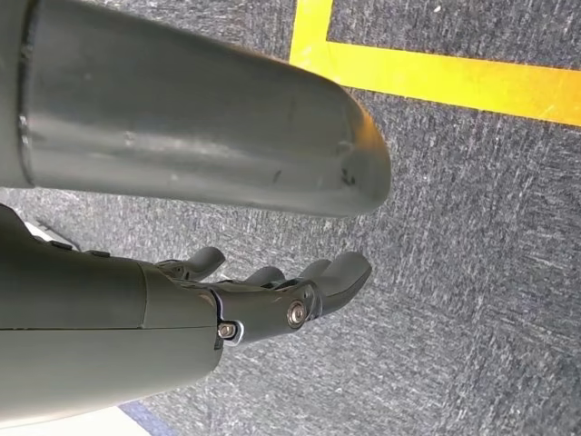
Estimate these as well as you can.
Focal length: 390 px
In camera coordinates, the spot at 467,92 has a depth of 0.365 m.
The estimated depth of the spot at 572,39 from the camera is 0.325 m.
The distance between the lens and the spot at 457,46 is 0.361 m.
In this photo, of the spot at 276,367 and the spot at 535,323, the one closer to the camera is the spot at 535,323.
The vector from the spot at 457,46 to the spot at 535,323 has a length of 0.265 m.
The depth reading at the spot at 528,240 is 0.369 m.
